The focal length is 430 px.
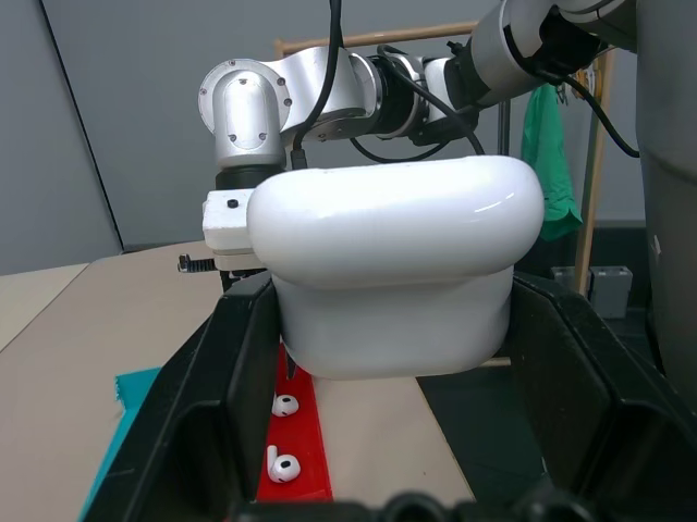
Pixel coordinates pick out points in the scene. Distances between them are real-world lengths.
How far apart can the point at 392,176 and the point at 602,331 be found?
0.042 metres

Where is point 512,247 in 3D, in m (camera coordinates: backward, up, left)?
(-0.072, 0.003, -0.027)

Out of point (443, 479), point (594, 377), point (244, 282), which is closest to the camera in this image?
point (594, 377)

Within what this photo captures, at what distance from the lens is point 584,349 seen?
0.212 feet

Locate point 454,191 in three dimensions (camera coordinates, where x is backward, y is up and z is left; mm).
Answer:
(-71, 12, -17)

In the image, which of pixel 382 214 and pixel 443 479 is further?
pixel 443 479

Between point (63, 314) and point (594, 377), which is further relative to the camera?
point (63, 314)

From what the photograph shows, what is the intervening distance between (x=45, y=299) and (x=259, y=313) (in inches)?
23.01

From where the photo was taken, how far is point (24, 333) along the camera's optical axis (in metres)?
0.456

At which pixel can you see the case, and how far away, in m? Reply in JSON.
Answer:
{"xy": [392, 261], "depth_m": 0.073}

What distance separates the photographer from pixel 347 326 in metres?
0.088

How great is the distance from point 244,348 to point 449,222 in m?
0.039

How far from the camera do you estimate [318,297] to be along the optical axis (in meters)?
0.085

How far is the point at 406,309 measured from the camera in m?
0.086

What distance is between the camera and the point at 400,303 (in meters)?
0.086

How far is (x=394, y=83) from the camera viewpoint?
34.6 cm

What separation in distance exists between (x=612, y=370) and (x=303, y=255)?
5.0cm

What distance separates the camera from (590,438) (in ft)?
0.205
